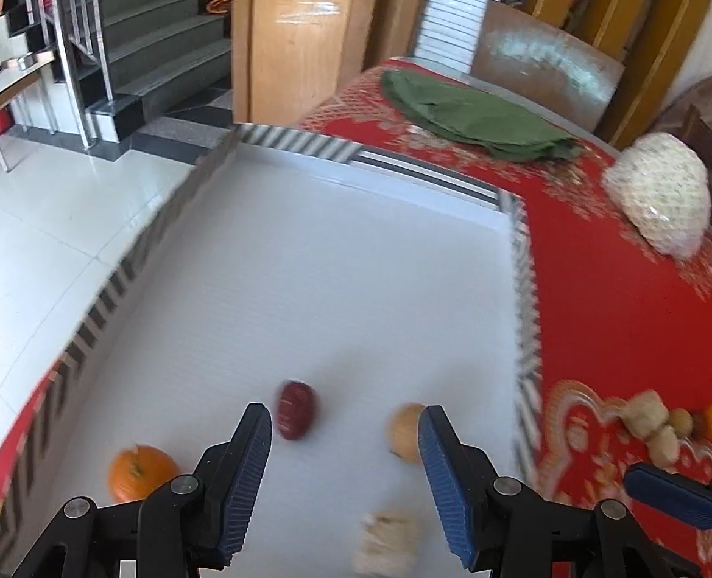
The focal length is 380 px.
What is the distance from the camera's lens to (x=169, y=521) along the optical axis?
0.191ft

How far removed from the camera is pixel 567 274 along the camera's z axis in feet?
0.910

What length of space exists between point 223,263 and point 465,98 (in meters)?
0.349

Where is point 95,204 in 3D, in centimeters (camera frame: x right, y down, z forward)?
(-108.0, -38.6, 127.0)

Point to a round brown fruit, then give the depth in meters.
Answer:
[404,432], 0.157 meters

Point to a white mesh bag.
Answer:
[659,197]

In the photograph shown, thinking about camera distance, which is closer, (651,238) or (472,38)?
(651,238)

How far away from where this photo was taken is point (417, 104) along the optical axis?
392mm

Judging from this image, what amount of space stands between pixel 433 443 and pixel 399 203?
209 mm

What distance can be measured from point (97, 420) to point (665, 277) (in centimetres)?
52.2

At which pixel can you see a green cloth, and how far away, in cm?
[476,118], 38.0 cm

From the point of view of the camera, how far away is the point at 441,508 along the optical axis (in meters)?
0.083

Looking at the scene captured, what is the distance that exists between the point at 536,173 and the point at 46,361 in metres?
1.296

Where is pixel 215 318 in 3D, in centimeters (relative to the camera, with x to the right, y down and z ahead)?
(-7.7, 1.5, 19.6)

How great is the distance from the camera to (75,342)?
0.140 meters

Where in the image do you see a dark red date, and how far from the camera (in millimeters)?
(296, 410), 158 millimeters

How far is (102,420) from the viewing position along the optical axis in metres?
0.149

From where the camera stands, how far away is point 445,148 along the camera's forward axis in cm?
35.4

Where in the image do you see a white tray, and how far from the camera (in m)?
(324, 258), 0.234 m

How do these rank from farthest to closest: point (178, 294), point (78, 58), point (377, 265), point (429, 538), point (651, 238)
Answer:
point (78, 58) → point (651, 238) → point (377, 265) → point (178, 294) → point (429, 538)

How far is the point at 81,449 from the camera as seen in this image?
0.137 m

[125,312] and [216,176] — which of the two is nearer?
[125,312]
